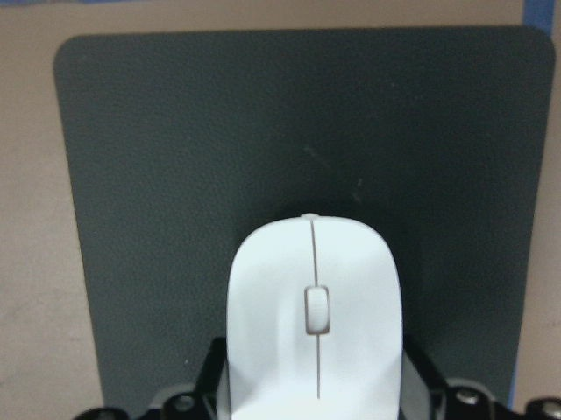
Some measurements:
Operator: Let me know the depth of the mouse.
A. 7.9 in
B. 12.4 in
C. 5.1 in
D. 3.3 in
Robot: C.
Operator: vertical gripper-frame offset to the mouse?
A. 1.0 in up
B. 1.0 in down
Robot: A.
